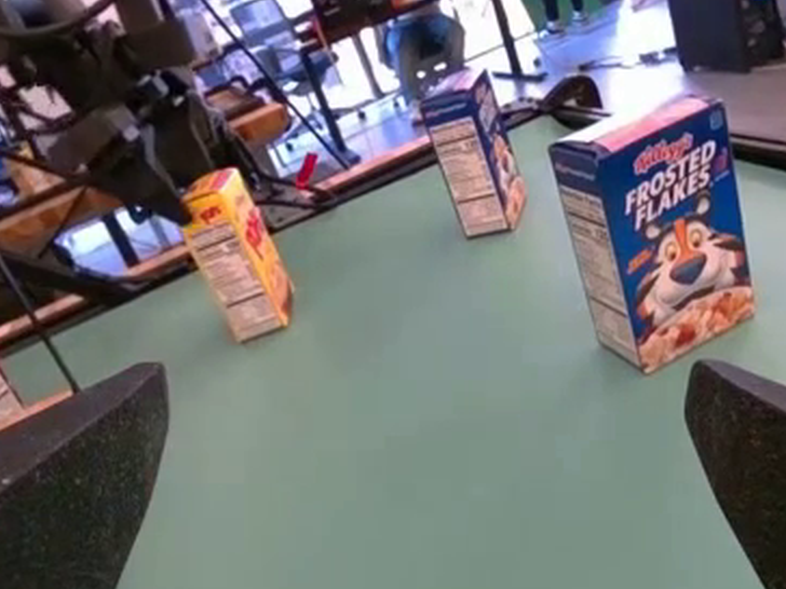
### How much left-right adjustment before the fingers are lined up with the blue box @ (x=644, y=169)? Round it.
Lining my fingers up with the blue box @ (x=644, y=169) takes a sideways move of 11 centimetres to the right.

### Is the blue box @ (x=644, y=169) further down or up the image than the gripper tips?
The blue box @ (x=644, y=169) is further up in the image.

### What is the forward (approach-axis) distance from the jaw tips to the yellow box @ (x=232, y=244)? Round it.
Moving straight along its axis, the tool tip reaches the level of the yellow box @ (x=232, y=244) after 42 centimetres.

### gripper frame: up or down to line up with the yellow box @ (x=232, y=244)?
In the gripper's frame, the vertical direction toward the yellow box @ (x=232, y=244) is down.

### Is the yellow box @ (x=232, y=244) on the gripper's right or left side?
To reach the yellow box @ (x=232, y=244), the hand has to go left.

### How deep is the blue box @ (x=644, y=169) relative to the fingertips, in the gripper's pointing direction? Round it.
Depth-wise, along the approach, the blue box @ (x=644, y=169) lies in front of the fingers by 23 centimetres.

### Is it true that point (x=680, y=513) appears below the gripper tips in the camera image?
Yes.

